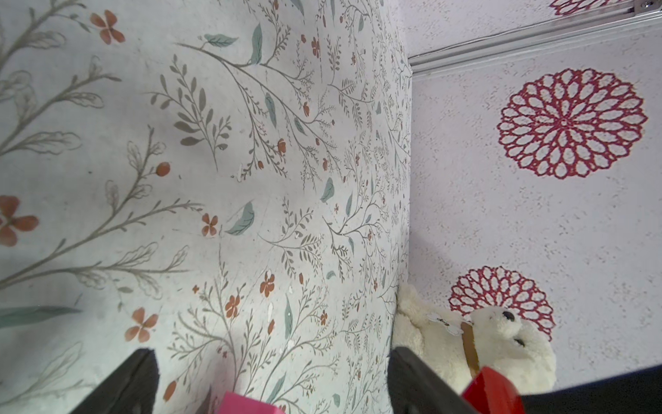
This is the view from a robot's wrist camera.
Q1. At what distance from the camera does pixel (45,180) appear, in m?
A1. Roughly 0.077m

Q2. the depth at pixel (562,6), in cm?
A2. Roughly 62.7cm

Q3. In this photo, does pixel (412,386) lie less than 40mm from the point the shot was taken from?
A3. Nope

